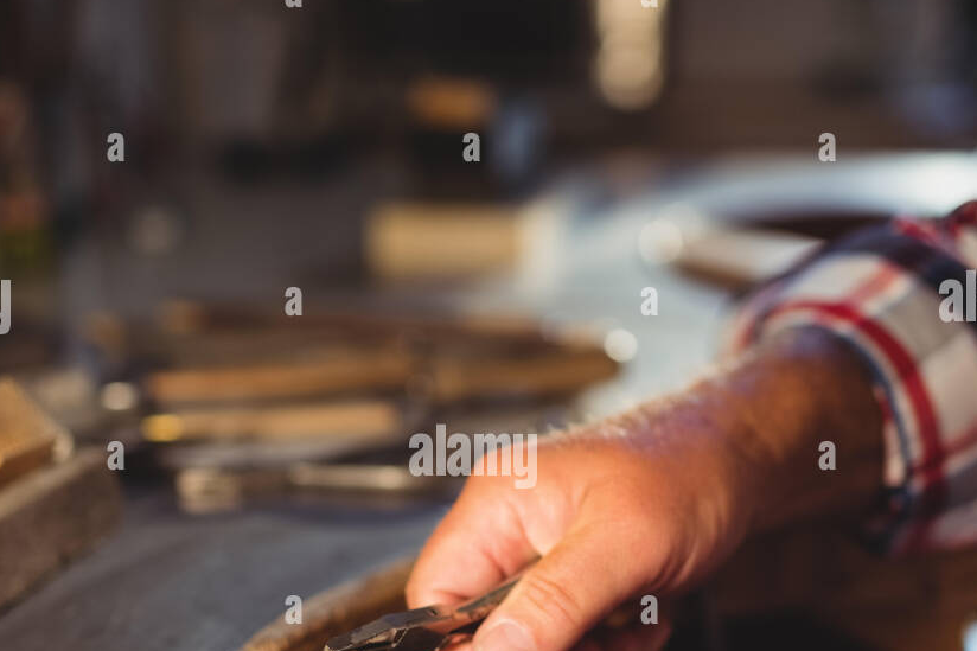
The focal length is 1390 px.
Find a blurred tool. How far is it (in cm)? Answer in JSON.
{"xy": [304, 483], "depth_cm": 64.0}
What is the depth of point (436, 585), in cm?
49.7
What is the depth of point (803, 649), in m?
0.85
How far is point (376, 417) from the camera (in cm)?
67.9
